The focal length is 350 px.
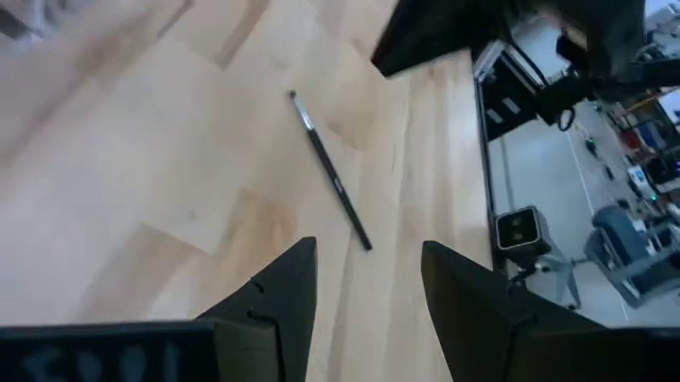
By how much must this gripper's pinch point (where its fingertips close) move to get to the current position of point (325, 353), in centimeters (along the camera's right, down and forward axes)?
(-2.1, 7.8, 10.0)

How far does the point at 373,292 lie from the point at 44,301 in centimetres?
18.6

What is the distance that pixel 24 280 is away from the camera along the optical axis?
0.139m

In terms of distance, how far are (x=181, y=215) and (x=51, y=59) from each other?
10.4 centimetres

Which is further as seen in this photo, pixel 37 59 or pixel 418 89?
pixel 418 89

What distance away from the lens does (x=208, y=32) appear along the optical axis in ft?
0.826

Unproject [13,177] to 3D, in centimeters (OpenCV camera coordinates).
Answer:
(-14.5, -0.8, 14.9)

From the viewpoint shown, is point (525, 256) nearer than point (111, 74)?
No

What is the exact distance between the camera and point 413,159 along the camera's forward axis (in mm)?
359

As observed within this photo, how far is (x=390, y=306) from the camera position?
0.846 ft

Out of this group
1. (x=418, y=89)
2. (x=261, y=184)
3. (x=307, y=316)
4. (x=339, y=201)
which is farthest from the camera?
(x=418, y=89)

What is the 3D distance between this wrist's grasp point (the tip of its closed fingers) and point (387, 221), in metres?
0.186

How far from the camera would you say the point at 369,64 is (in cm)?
38.1

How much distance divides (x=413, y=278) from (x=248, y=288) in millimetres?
234

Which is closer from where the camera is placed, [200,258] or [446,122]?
[200,258]

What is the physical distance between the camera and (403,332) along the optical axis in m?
0.255

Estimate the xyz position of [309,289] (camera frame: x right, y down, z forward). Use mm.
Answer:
(-9, 25, 90)

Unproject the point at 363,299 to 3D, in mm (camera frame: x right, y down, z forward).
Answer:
(15, 75, 245)

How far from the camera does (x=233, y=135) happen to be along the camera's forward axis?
23.0 cm

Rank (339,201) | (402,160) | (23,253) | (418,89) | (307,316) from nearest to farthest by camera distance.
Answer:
(307,316) < (23,253) < (339,201) < (402,160) < (418,89)

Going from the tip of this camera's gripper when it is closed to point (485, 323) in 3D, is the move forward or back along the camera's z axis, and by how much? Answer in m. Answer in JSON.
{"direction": "back", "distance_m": 0.040}

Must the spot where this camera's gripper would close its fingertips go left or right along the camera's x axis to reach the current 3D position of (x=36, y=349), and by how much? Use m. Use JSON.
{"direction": "left", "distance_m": 0.042}

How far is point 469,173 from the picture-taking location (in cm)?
42.8

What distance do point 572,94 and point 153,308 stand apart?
824mm

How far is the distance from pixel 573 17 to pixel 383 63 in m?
0.107

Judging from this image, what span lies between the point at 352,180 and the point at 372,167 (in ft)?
0.109

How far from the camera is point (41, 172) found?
0.514ft
